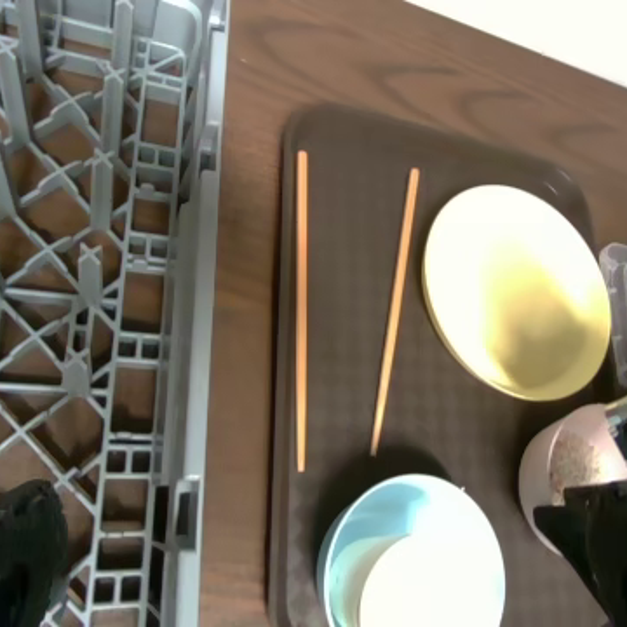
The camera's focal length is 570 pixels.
Query: Is the light-blue bowl @ (417, 505) within a radius of 20 inches around the gripper fingertips?
A. Yes B. No
Result: A
Query: In gripper-forward terms, how far away is the round pale-yellow plate @ (514, 286) from the tips?
A. 15 inches B. 26 inches
Result: A
Query: Which way must you shift to be aligned with the round pale-yellow plate @ (514, 286): left or right?
A. right B. left
Result: A
